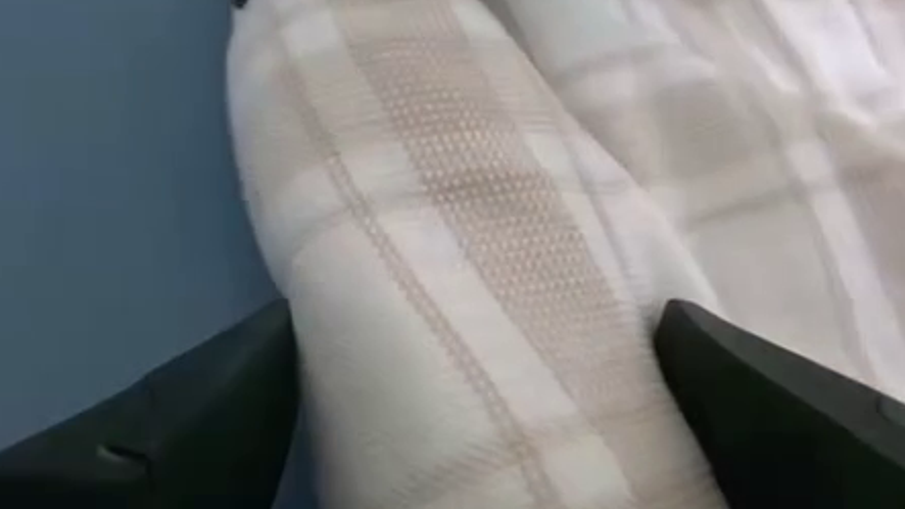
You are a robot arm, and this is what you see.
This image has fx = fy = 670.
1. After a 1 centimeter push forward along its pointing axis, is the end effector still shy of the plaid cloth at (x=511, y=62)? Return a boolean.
True
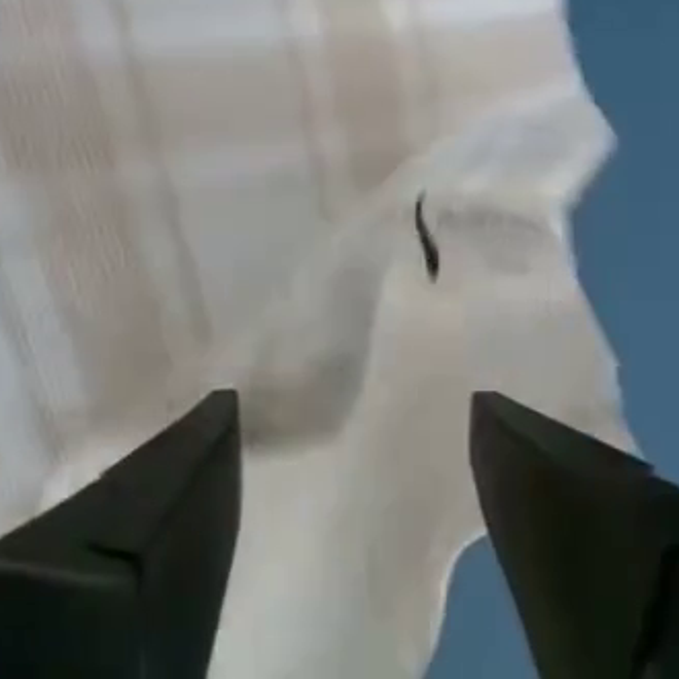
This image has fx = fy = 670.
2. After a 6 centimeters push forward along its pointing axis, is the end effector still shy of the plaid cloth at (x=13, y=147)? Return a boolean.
False
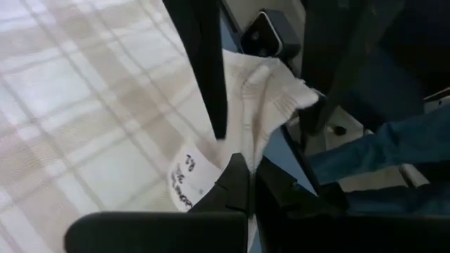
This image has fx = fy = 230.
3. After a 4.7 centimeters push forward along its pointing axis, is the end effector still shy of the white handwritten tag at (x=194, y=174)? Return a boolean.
False
